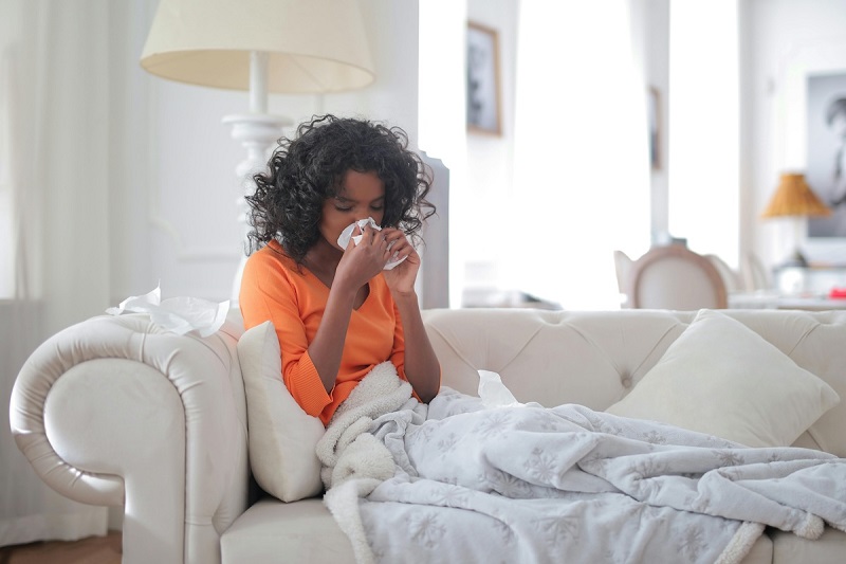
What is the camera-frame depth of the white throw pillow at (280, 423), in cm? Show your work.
Edges: (269, 322), (290, 502)
Physical span across the line of sight ≈ 30.6 cm
Apparent span = sqrt((290 - 269)^2 + (502 - 322)^2) = 181 px
Focal length ≈ 870 px
Depth = focal length * physical span / apparent span = 870 * 30.6 / 181 = 147.1 cm
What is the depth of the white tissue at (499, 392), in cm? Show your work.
Edges: (479, 370), (508, 406)
Physical span across the line of sight ≈ 9.4 cm
Apparent span = sqrt((508 - 479)^2 + (406 - 370)^2) = 46 px
Depth = focal length * physical span / apparent span = 870 * 9.4 / 46 = 177.8 cm
